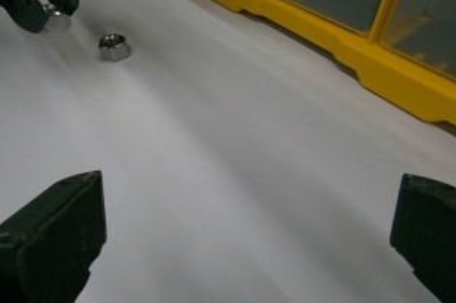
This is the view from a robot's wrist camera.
**Would a 1 centimeter slot accommodate the small silver hexagonal steel nut seen at (114, 43) widthwise?**
no

**Find the depth of the small silver hexagonal steel nut seen at (114, 43). Answer in centimetres. Reply in plain English.**
25.2 centimeters, roughly.

